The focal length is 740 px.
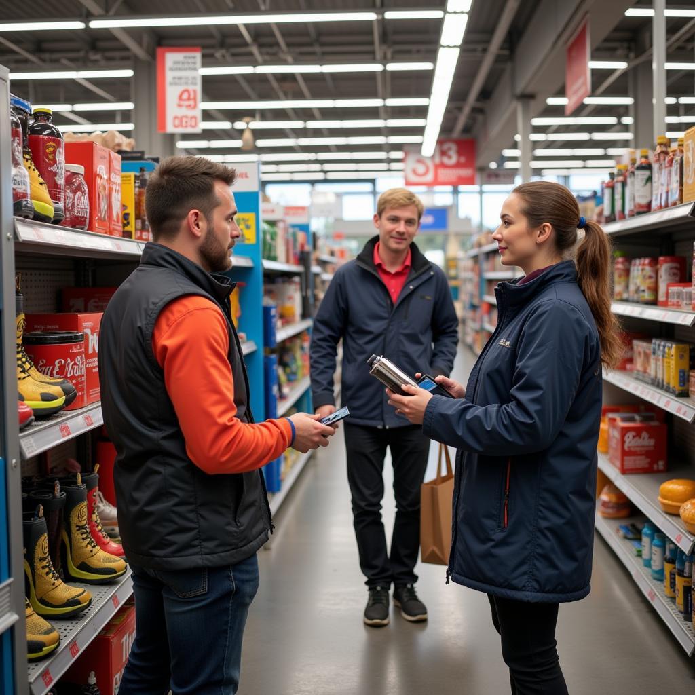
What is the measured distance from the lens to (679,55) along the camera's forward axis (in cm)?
1246

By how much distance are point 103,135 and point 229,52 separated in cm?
945

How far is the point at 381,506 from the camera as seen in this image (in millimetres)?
3336

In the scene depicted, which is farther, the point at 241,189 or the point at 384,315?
the point at 241,189

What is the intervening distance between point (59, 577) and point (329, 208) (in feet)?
48.1

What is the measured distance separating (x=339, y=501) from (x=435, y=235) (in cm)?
2274

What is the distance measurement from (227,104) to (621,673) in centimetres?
1320

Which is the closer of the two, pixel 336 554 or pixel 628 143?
pixel 336 554

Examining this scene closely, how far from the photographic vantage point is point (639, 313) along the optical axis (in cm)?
371

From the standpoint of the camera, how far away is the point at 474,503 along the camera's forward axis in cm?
195

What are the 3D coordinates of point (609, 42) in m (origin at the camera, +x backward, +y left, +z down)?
(-11.62, -4.13, -4.82)

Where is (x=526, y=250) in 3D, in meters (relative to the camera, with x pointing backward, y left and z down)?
(-2.03, -0.49, -0.27)

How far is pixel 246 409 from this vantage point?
1.83 meters

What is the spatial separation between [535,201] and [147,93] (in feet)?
35.1

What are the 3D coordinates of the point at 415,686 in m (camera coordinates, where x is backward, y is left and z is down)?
(-2.83, -0.26, 1.30)

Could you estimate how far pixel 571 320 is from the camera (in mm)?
1798

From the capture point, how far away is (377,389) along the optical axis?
331 cm

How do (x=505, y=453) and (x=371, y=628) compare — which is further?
(x=371, y=628)

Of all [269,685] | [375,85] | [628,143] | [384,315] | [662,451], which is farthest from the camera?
[628,143]

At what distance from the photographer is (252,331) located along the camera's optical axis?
4.72 m

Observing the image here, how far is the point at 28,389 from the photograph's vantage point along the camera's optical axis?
1.91m

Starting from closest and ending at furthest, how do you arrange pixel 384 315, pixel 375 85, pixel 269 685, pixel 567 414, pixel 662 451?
1. pixel 567 414
2. pixel 269 685
3. pixel 384 315
4. pixel 662 451
5. pixel 375 85

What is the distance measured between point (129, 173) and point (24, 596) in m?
1.60
